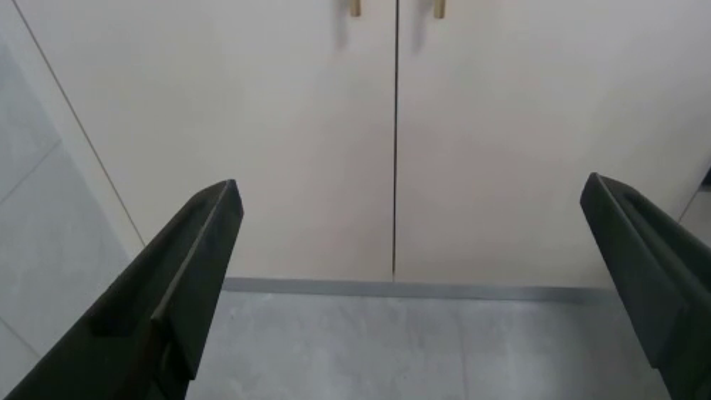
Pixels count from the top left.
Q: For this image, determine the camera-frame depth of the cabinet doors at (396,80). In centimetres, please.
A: 53.5 cm.
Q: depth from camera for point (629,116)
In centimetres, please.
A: 53.3 cm.
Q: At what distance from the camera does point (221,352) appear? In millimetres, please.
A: 824 mm.
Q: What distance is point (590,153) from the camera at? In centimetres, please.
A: 57.3 cm.
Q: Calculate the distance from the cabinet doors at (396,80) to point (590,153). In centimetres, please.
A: 26.9 cm.
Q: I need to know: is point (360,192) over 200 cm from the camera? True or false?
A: False.
